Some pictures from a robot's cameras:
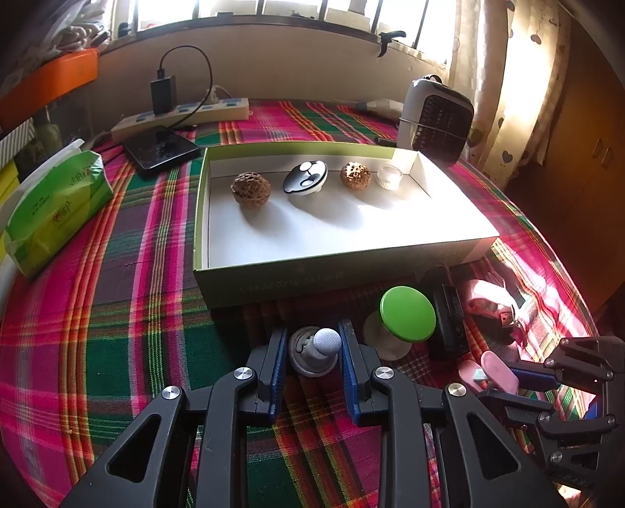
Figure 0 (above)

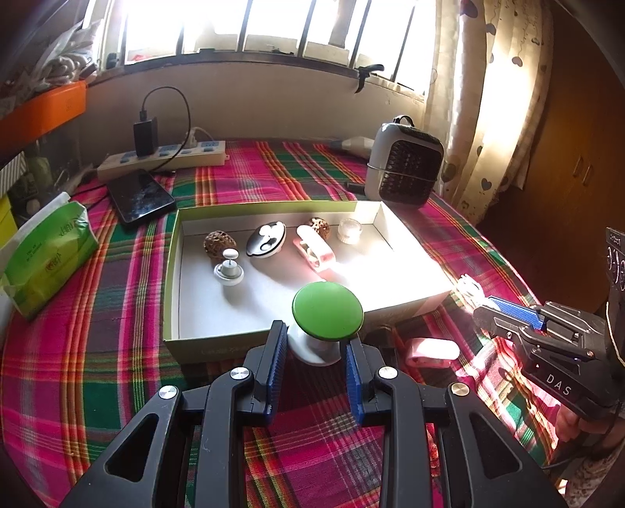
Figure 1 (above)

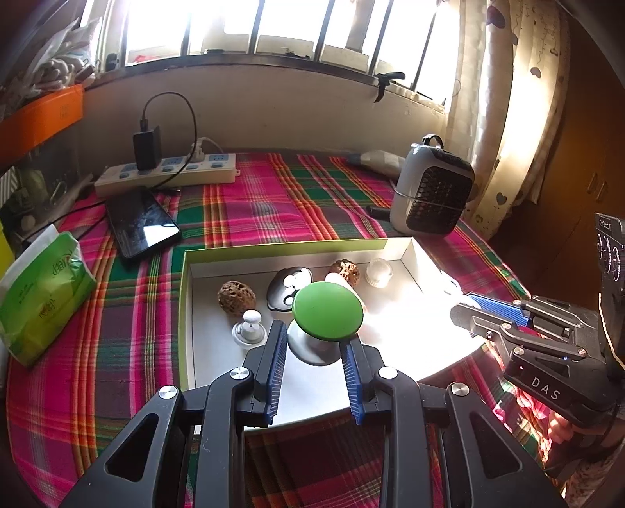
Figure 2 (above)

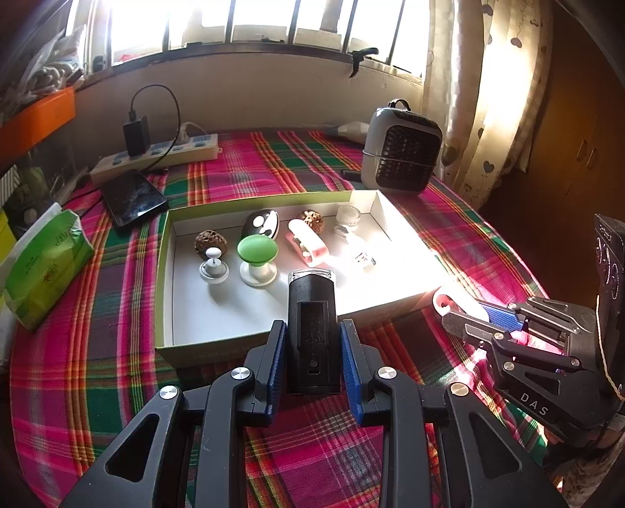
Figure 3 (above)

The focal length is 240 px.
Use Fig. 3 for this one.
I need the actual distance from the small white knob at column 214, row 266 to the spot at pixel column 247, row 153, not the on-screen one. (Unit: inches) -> 11.4 in
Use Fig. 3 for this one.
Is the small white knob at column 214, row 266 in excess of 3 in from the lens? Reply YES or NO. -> YES
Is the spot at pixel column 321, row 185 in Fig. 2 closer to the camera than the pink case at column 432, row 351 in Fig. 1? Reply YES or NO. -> NO
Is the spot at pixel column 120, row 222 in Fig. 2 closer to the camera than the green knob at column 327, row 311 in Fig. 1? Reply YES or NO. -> NO
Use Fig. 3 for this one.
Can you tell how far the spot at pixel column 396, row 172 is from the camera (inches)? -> 12.4 in
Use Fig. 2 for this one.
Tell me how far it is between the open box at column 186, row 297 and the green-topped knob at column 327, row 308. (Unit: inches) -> 4.9 in
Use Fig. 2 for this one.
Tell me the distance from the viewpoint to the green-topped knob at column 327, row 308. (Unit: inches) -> 4.1 in
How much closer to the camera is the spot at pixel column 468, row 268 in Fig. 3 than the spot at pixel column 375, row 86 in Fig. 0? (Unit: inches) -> 8.6 in
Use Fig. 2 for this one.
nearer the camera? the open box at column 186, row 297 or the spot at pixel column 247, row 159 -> the open box at column 186, row 297
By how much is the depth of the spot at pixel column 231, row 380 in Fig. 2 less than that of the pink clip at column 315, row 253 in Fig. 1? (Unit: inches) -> 5.8 in
